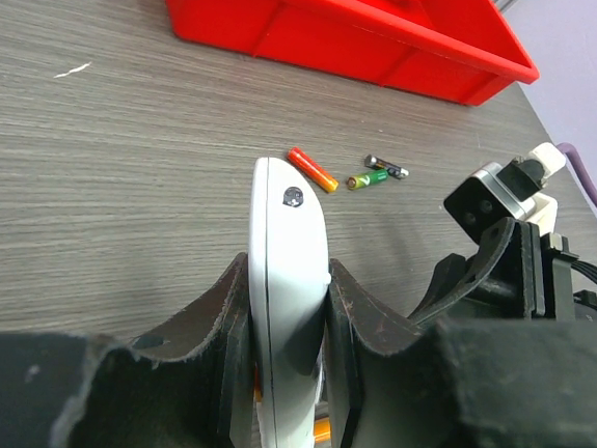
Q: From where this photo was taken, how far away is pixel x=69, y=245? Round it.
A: ~19 centimetres.
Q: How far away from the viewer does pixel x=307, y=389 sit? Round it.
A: ~12 centimetres.
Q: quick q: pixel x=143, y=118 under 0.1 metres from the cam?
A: No.
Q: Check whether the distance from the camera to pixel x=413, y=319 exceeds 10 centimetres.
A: Yes.
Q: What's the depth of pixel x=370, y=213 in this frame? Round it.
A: ~32 centimetres.
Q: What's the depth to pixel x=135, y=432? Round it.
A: ~4 centimetres.
